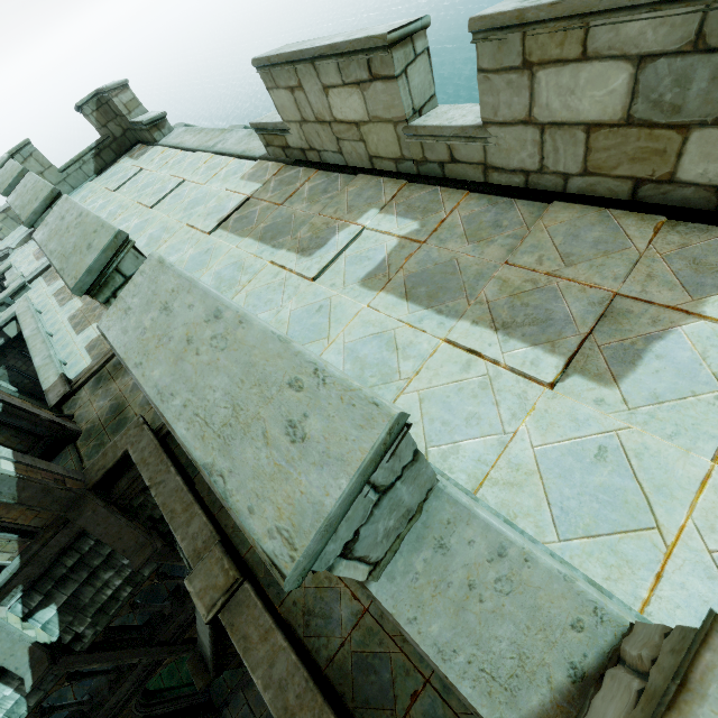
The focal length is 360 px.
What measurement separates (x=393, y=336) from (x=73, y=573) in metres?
11.5

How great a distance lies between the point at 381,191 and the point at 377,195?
0.09 meters

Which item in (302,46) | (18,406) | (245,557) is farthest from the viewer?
(18,406)

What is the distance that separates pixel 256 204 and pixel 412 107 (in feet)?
9.06

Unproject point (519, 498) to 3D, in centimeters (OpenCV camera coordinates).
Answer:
(94, 81, 209)

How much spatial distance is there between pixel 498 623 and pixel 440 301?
7.64ft

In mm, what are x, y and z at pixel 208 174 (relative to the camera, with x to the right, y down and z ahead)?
(-2931, -3584, 6973)

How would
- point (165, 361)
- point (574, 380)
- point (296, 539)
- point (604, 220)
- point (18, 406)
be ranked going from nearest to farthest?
point (296, 539) → point (165, 361) → point (574, 380) → point (604, 220) → point (18, 406)

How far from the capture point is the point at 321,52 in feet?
12.6

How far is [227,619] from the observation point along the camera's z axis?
20.5 ft

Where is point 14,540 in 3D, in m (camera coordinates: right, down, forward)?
(-8.21, 4.31, 8.54)

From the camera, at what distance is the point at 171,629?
1174 centimetres

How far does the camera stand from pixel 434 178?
410 centimetres

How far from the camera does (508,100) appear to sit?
2975mm

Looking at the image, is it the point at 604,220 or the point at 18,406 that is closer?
the point at 604,220

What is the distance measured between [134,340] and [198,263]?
134 inches

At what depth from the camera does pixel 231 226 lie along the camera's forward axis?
5.43 meters

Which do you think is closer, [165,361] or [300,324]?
[165,361]

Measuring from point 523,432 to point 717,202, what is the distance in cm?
222

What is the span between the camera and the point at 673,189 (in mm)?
2693

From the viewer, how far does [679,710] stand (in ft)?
2.10

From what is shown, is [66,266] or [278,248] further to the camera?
[278,248]

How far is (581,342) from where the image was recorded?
2471mm
